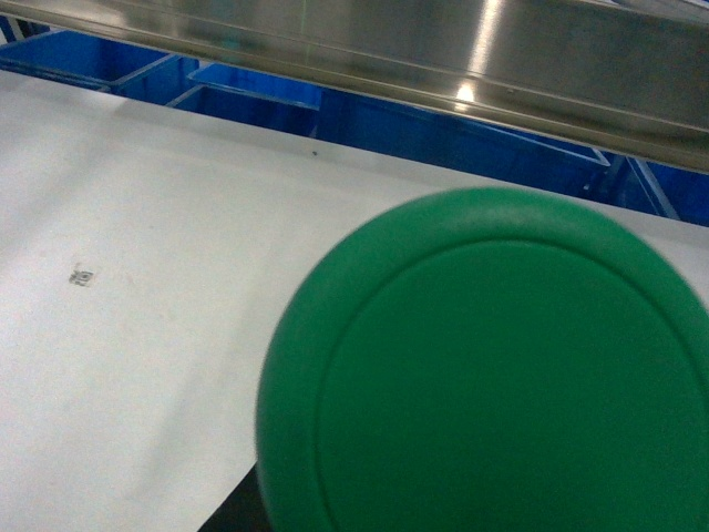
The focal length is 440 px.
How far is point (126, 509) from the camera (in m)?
0.226
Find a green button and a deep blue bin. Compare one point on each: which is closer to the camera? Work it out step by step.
Green button: pixel (485, 365), depth ~ 6.4 cm
Deep blue bin: pixel (422, 135), depth ~ 71.8 cm
Depths: 6.4 < 71.8
Closer to the camera: green button
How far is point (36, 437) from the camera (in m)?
0.243
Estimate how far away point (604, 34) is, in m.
0.322
